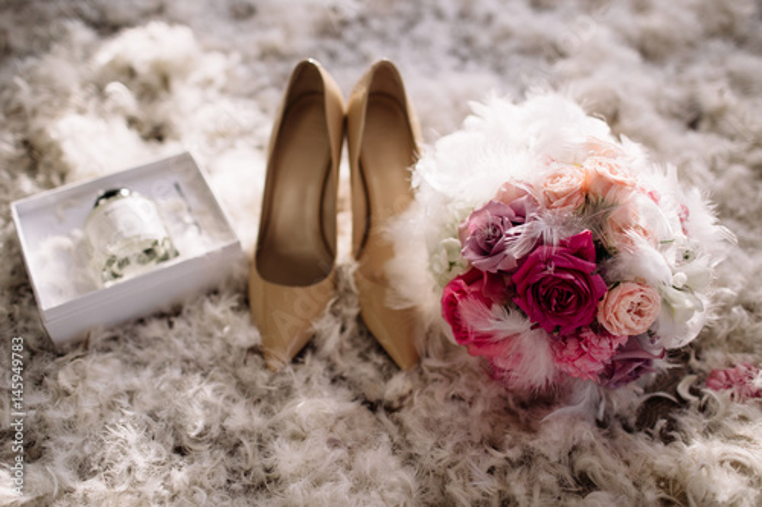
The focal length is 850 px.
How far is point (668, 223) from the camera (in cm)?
50.1
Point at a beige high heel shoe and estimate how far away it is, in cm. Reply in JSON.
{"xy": [381, 200], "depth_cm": 63.5}
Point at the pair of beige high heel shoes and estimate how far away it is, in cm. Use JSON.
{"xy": [316, 209], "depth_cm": 63.9}
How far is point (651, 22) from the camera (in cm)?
78.1
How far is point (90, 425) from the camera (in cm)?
54.0
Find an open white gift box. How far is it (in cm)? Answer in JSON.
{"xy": [130, 294], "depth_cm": 57.6}
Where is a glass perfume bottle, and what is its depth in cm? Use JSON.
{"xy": [127, 235], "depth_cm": 57.0}
